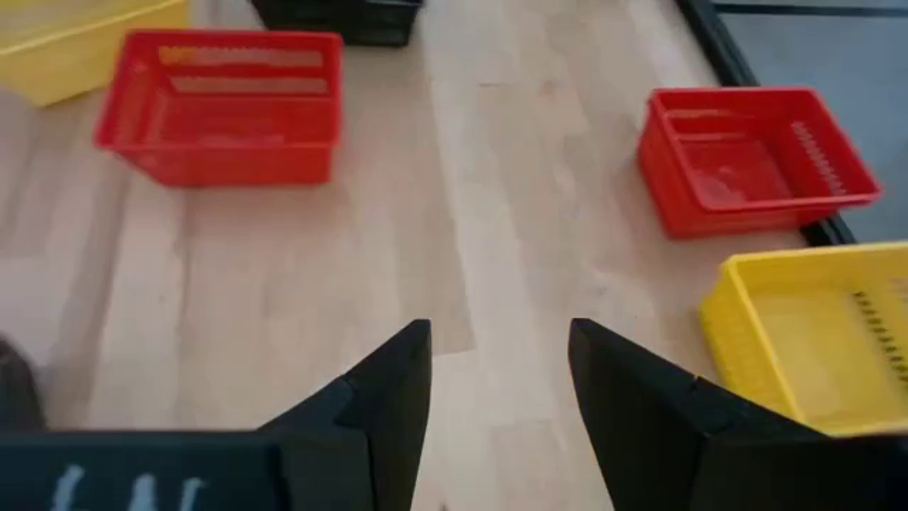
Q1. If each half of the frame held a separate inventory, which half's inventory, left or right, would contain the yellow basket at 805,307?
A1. Right.

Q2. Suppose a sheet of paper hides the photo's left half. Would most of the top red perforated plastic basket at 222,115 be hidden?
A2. Yes.

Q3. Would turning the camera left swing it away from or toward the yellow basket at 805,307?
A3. Away from.

